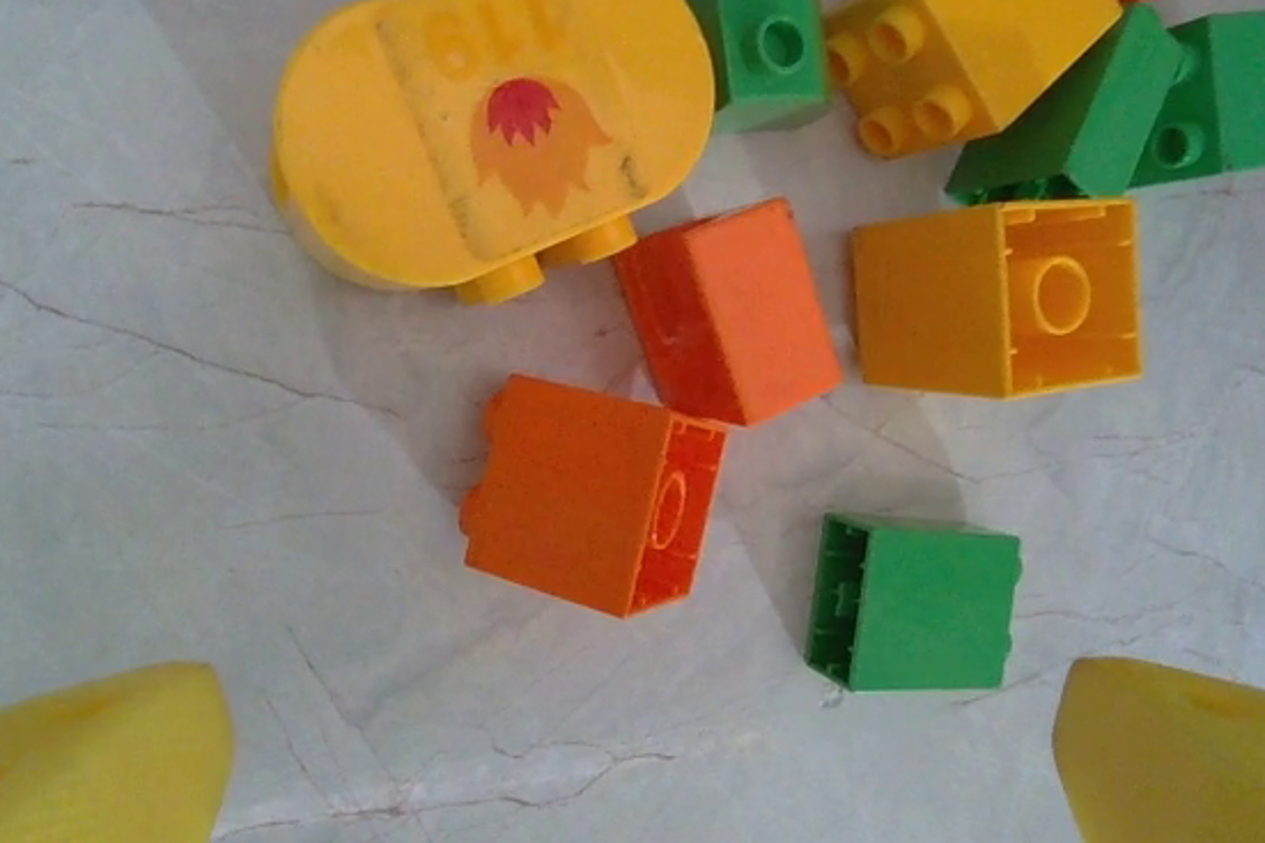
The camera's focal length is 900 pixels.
the green brick broader than 0.6 inches
Yes or no?
=> yes
